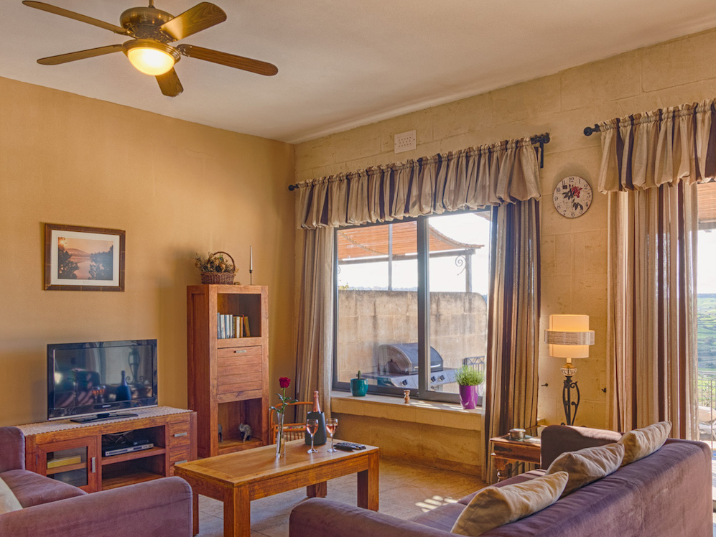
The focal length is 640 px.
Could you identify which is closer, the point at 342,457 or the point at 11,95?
the point at 342,457

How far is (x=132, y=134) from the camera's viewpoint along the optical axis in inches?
211

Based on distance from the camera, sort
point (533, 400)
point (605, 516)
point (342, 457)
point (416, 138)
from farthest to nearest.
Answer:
point (416, 138) → point (533, 400) → point (342, 457) → point (605, 516)

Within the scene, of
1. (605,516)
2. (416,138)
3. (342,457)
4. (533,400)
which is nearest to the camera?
(605,516)

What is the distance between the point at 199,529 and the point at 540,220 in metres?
3.03

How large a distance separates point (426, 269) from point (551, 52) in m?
2.03

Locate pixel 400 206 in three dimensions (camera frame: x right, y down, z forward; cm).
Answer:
(36, -51, 536)

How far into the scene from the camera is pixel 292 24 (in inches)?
151

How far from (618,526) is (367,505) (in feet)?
6.91

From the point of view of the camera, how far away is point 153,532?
2.31 meters

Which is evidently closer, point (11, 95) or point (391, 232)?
point (11, 95)

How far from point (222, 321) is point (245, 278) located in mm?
670

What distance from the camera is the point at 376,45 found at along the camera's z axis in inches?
163

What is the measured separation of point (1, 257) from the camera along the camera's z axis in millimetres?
4629

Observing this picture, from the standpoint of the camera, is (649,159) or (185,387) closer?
(649,159)

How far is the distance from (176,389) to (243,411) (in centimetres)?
64

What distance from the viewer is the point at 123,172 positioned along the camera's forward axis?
208 inches

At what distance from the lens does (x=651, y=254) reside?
12.6ft

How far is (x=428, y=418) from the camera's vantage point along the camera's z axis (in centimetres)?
506

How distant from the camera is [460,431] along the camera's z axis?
4944 mm

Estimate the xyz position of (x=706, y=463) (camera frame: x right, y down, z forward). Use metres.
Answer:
(1.61, 0.90, 2.80)

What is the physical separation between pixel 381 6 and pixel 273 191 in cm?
294

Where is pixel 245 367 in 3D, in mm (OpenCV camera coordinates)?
(-955, 851, 5480)
